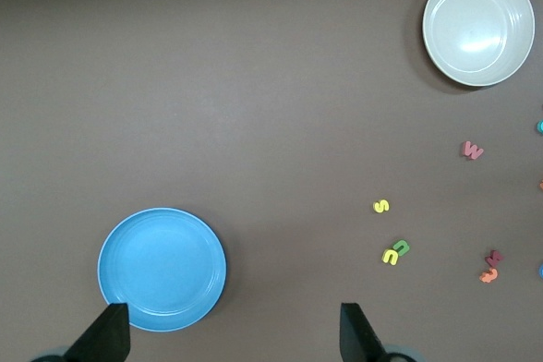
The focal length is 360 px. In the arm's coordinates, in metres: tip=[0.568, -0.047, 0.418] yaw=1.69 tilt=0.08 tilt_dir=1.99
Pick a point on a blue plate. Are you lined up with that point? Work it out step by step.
Blue plate: at (162, 265)
Where the gripper would land: (233, 196)
Offset right in the image ≈ -0.119 m
Offset up in the image ≈ -0.109 m
Image right, in the arm's axes = (cos(yaw), sin(yaw)) = (cos(1.69), sin(1.69)) = (-0.119, 0.993)
Image up, in the arm's axes = (-sin(yaw), cos(yaw)) = (-0.993, -0.119)
Move = offset right × image right + offset up × image up = -0.119 × (-0.119, 0.993) + (-0.109) × (-0.993, -0.119) = (0.122, -0.105) m
New position = tip + move = (0.568, -0.047) + (0.122, -0.105) = (0.690, -0.152) m
Length of the move = √(0.122² + (-0.105)²) = 0.161 m
Lined up (within 0.02 m)? 0.161 ≥ 0.02, so no
